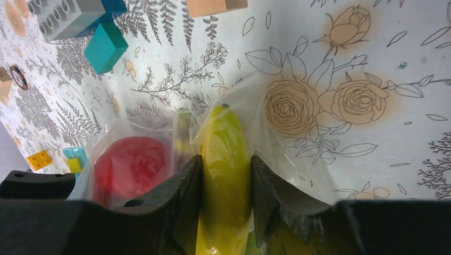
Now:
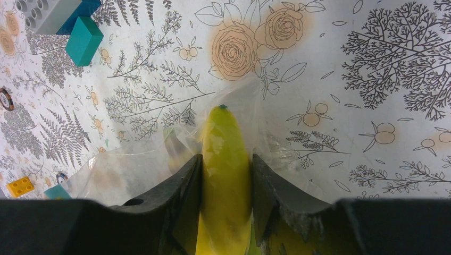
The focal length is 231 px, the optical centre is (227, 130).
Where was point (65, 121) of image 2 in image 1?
[83, 116]
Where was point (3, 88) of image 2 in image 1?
[16, 66]
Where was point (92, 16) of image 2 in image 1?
[116, 21]
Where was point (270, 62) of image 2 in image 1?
[331, 131]
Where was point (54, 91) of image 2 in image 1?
[71, 85]
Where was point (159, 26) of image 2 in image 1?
[197, 55]
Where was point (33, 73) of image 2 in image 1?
[47, 60]
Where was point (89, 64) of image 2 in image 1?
[110, 71]
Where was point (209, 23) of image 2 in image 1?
[263, 69]
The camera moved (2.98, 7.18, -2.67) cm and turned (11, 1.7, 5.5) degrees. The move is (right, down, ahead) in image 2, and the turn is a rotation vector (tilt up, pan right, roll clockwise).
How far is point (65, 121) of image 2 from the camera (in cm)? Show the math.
Match in image 1: (83, 116)
Lens distortion: small
With the camera's turn undone = (83, 116) rotated by (-11, -1.7, -5.5) degrees = (73, 175)
Disparity in y = 175 - 121 = 54 px
Pixels from centre = 175 - 130 = 45 px
Depth = (focal length * move down - pixels from centre * move ahead) / disparity = (231 * 7.18 - 45 * (-2.67)) / 54 = (1658.58 - (-120.15)) / 54 = 1778.73 / 54 = 32.9 cm
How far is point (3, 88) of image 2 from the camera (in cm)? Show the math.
Match in image 1: (16, 66)
Lens distortion: small
With the camera's turn undone = (16, 66) rotated by (-11, -1.7, -5.5) degrees = (6, 131)
Disparity in y = 131 - 88 = 43 px
Pixels from centre = 131 - 130 = 1 px
Depth = (focal length * move down - pixels from centre * move ahead) / disparity = (231 * 7.18 - 1 * (-2.67)) / 43 = (1658.58 - (-2.67)) / 43 = 1661.25 / 43 = 38.6 cm
